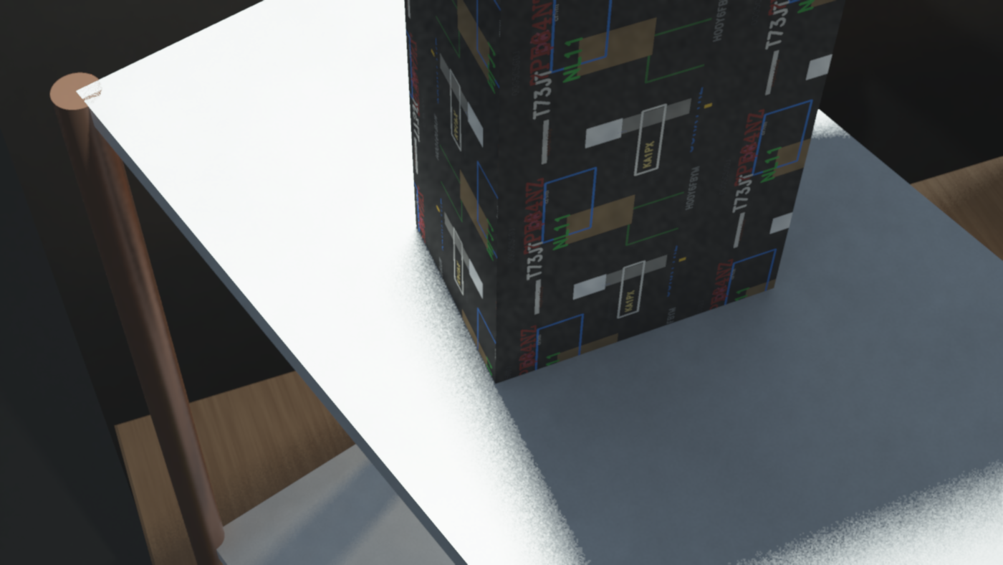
From the look of it, pixel x=639, y=62 is 34.4 cm from the camera.
From the look of it, pixel x=460, y=87 is 36.2 cm from the camera.
The segment joining pixel x=460, y=87 and pixel x=866, y=142 has a length of 104.4 cm.
Pixel x=127, y=98 is at a depth of 48.8 cm.
Taking depth into account, pixel x=127, y=98 and pixel x=557, y=373 are 16.9 cm apart.
From the viewpoint of this photo, pixel x=938, y=369 is 42.8 cm away.
Seen from the camera, of pixel x=852, y=183 and pixel x=866, y=142 the further one is pixel x=866, y=142.
